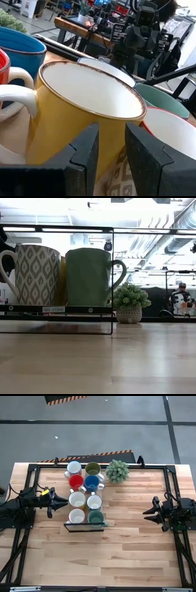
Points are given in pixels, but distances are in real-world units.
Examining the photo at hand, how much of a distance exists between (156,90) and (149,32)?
299 mm

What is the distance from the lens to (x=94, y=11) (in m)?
2.123

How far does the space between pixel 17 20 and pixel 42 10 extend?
6072 mm

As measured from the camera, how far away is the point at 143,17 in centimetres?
52.1

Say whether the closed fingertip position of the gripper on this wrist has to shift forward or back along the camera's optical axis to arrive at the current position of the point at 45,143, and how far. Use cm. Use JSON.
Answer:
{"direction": "forward", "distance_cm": 2.2}

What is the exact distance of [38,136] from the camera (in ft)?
0.439

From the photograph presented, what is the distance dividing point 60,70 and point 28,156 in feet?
0.267

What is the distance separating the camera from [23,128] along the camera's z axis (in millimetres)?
235

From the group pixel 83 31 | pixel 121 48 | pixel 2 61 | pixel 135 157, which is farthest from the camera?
pixel 83 31

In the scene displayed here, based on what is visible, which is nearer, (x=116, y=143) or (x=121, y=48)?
(x=116, y=143)

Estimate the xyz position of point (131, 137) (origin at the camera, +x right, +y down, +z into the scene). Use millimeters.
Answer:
(17, 20, 90)

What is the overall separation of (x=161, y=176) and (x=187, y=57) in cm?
528.0

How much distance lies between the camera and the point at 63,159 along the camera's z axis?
6.2 centimetres

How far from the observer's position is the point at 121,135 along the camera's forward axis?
5.18 inches

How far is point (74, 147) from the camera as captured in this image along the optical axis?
2.79 inches

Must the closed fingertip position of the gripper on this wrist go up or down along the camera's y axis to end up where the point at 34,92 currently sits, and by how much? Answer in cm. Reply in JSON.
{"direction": "up", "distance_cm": 2.4}

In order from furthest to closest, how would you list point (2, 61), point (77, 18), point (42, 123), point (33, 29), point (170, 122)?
point (33, 29)
point (77, 18)
point (170, 122)
point (2, 61)
point (42, 123)

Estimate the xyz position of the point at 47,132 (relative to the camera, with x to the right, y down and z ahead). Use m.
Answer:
(-0.037, 0.025, 0.128)

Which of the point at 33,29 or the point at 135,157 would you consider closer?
the point at 135,157

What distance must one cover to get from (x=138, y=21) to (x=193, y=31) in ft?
16.201

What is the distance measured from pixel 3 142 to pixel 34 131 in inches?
3.76

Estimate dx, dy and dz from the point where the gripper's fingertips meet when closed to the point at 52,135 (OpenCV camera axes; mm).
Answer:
(-43, 7, 18)

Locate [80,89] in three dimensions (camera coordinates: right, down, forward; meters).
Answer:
(-0.017, -0.009, 0.171)

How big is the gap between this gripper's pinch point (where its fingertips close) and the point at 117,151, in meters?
0.040

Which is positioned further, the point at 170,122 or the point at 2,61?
the point at 170,122

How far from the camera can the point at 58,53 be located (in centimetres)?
71.6

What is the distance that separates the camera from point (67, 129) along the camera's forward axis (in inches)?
4.82
